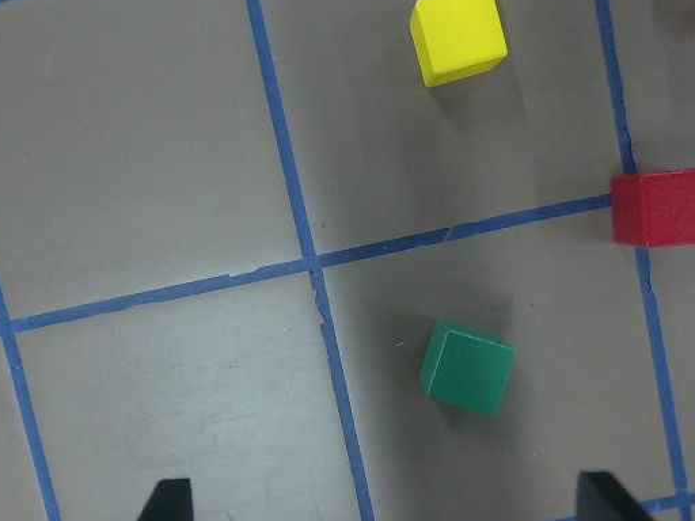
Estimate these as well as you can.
(1) How far away does pixel 595,297 sit from the point where this was shot in m? Reply in plain English.
Solution: Roughly 0.477 m from the viewpoint.
(2) How far would I have to move to get from pixel 160,224 to pixel 595,297 in a straight line in m? Reply in plain English.
Solution: Close to 0.330 m.
(3) Guess how far pixel 49,3 is from the lens. I need it in m. Reply in plain English.
Solution: About 0.454 m from the camera.
(4) how far away is pixel 49,3 from pixel 436,350
I need it in m. Reply in plain English.
Solution: Approximately 0.376 m.
(5) What's the distance to pixel 678,7 from the camera position in m? Reply in plain English.
Solution: Its depth is about 0.459 m.
